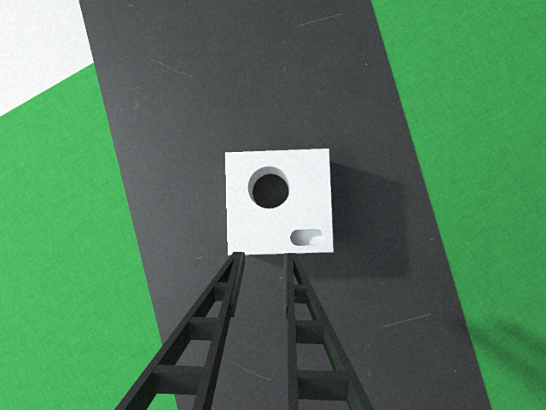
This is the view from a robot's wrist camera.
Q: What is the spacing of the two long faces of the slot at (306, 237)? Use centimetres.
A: 1.2
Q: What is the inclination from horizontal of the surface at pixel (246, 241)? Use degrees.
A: 0
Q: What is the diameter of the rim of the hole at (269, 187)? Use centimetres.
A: 3.0
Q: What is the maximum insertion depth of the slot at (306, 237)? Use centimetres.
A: 0.8
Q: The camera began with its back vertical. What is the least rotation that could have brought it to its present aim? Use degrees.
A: 87
